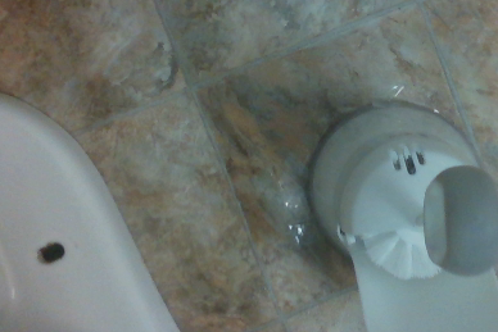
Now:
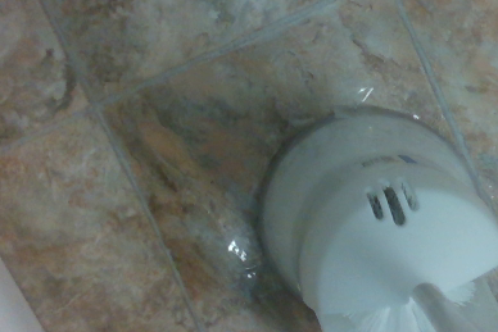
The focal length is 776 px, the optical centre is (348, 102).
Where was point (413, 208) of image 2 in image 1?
[422, 163]
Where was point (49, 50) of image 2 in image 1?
[160, 43]
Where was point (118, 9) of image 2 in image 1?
[213, 15]
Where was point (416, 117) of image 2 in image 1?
[436, 111]
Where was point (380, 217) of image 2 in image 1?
[398, 168]
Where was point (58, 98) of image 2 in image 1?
[164, 79]
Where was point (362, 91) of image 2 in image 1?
[395, 88]
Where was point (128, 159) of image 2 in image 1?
[213, 130]
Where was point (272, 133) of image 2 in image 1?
[323, 117]
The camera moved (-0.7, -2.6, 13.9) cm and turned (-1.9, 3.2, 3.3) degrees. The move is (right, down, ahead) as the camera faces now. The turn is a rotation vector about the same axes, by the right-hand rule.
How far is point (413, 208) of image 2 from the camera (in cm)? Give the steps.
In image 1: (422, 163)
Lens distortion: small
Corrected for the turn = (422, 163) rotated by (1.9, -3.2, -3.3) degrees = (381, 134)
Parallax in y = 134 - 208 = -74 px
Pixels from centre = 134 - 102 = 32 px
Depth = (focal length * move down - pixels from centre * move ahead) / parallax = (776 * (-2.6) - 32 * 13.9) / (-74) = (-2017.6 - 444.8) / (-74) = -2462.4 / (-74) = 33.3 cm
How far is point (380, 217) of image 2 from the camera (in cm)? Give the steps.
In image 1: (398, 168)
Lens distortion: small
Corrected for the turn = (398, 168) rotated by (1.9, -3.2, -3.3) degrees = (358, 140)
Parallax in y = 140 - 217 = -77 px
Pixels from centre = 140 - 102 = 38 px
Depth = (focal length * move down - pixels from centre * move ahead) / parallax = (776 * (-2.6) - 38 * 13.9) / (-77) = (-2017.6 - 528.2) / (-77) = -2545.8 / (-77) = 33.1 cm
